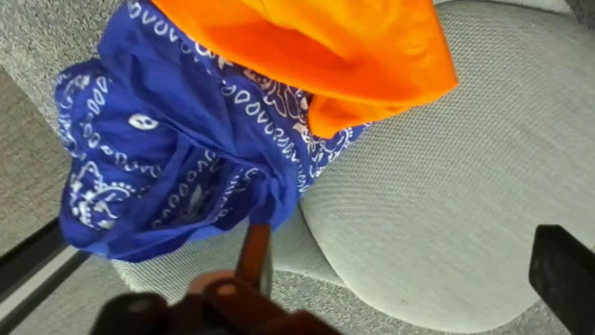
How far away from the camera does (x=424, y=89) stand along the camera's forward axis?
0.316 m

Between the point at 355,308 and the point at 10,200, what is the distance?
0.972 meters

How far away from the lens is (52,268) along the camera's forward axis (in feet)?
3.764

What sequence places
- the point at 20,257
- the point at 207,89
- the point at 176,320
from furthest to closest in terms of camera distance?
the point at 20,257 → the point at 207,89 → the point at 176,320

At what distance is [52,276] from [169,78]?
1.041 meters

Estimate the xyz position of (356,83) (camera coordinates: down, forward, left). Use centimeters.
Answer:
(-5.3, 30.4, -3.7)

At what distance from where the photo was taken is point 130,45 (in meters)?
0.277

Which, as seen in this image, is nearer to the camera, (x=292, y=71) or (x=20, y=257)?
(x=292, y=71)

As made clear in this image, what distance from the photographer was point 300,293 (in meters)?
1.346

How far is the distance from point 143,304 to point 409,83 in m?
0.246

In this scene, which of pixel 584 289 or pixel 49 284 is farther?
pixel 49 284

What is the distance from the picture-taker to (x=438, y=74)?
1.029ft

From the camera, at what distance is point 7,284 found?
0.985 meters

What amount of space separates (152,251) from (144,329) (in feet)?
0.926

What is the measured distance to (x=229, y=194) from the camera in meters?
0.377

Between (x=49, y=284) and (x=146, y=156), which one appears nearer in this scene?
(x=146, y=156)

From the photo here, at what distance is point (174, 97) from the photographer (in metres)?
0.277

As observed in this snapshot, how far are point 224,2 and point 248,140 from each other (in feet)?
0.264

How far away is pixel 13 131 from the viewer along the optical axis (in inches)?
49.09

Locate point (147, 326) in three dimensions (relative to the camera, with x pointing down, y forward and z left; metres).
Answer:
(0.033, 0.101, 0.031)

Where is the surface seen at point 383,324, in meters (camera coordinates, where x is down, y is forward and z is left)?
(0.445, 1.369, -0.243)

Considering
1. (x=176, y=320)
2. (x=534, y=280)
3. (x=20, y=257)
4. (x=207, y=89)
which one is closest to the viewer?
(x=176, y=320)

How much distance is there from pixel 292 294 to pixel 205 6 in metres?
1.168
